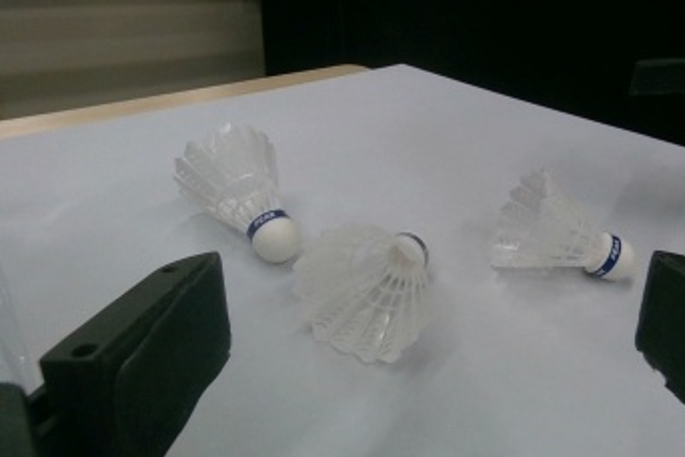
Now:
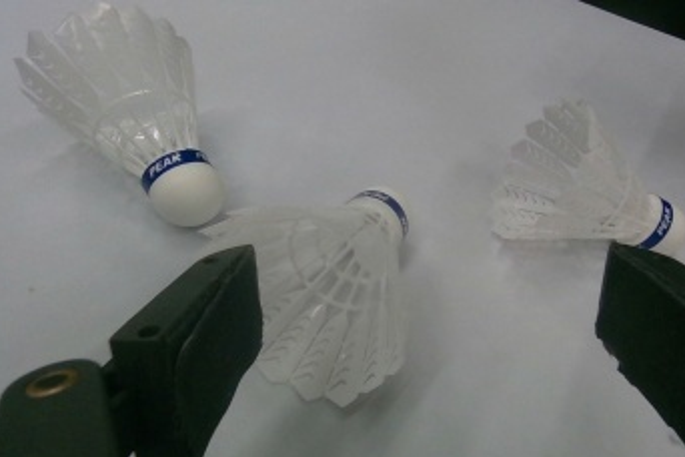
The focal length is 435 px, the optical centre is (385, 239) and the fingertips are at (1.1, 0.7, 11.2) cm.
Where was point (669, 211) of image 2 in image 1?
[618, 243]
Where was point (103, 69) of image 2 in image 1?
[229, 161]
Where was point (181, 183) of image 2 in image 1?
[273, 231]
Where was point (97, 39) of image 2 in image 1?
[226, 144]
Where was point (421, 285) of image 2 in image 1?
[441, 299]
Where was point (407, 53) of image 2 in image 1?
[422, 150]
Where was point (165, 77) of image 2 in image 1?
[264, 165]
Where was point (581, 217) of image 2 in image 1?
[553, 250]
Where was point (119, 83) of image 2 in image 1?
[238, 169]
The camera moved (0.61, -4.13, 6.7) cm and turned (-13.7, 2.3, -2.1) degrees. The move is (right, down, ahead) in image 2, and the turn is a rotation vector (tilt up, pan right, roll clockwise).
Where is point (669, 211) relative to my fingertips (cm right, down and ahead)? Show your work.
Match in image 1: (618, 243)
Lens distortion: small
Corrected for the turn = (618, 243) rotated by (13.7, -2.3, 2.1) degrees = (603, 147)
Parallax in x = 603 - 669 = -66 px
Pixels from centre = 603 - 385 = 218 px
Depth = (focal length * move right - pixels from centre * move ahead) / parallax = (435 * 0.61 - 218 * 6.7) / (-66) = (265.35 - 1460.6) / (-66) = -1195.25 / (-66) = 18.1 cm
Right of the camera = (x - centre x) * depth / focal length = (669 - 385) * 18.1 / 435 = 11.8 cm
Down from the camera = (y - centre y) * depth / focal length = (211 - 239) * 18.1 / 435 = -1.2 cm
Offset = (right, down, depth) - fingertips = (11.8, -1.2, 18.1) - (1.1, 0.7, 11.2) = (10.7, -1.9, 6.9) cm
Between the fingers? no
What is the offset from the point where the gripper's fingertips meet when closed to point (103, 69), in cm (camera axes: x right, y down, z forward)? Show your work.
Match in image 1: (229, 161)
Lens distortion: small
Corrected for the turn = (229, 161) rotated by (13.7, -2.3, 2.1) degrees = (201, 37)
Parallax in x = 201 - 103 = 98 px
Pixels from centre = 201 - 385 = -184 px
Depth = (focal length * move right - pixels from centre * move ahead) / parallax = (435 * 0.61 - (-184) * 6.7) / 98 = (265.35 - (-1232.8)) / 98 = 1498.15 / 98 = 15.3 cm
Right of the camera = (x - centre x) * depth / focal length = (103 - 385) * 15.3 / 435 = -9.9 cm
Down from the camera = (y - centre y) * depth / focal length = (69 - 239) * 15.3 / 435 = -6.0 cm
Offset = (right, down, depth) - fingertips = (-9.9, -6.0, 15.3) - (1.1, 0.7, 11.2) = (-11.0, -6.7, 4.1) cm
Between the fingers? no
